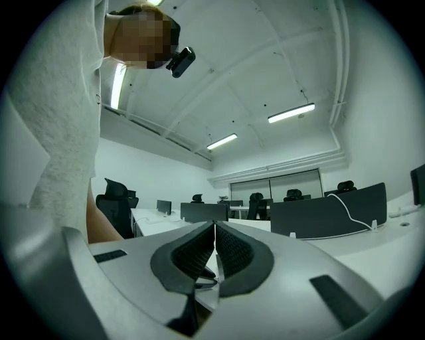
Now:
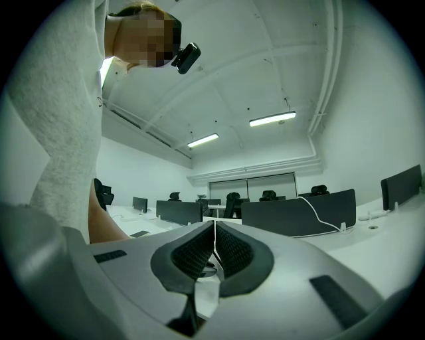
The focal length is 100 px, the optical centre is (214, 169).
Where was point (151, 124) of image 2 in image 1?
[170, 130]
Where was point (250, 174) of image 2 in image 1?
[272, 173]
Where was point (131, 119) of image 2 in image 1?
[150, 127]
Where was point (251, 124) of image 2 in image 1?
[269, 121]
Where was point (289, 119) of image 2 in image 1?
[309, 112]
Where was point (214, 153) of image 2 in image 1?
[233, 154]
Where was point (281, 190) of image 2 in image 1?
[306, 189]
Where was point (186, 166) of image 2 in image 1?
[207, 168]
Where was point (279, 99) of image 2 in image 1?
[296, 91]
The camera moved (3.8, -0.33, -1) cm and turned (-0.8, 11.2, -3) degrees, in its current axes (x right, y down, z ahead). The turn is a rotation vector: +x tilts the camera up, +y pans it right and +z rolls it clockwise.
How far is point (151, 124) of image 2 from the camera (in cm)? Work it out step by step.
Match in image 1: (170, 130)
Lens distortion: too large to triangulate
Depth ≈ 279.8 cm
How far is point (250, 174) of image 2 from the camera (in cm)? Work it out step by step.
Match in image 1: (272, 173)
Lens distortion: too large to triangulate
Depth ≈ 349.1 cm
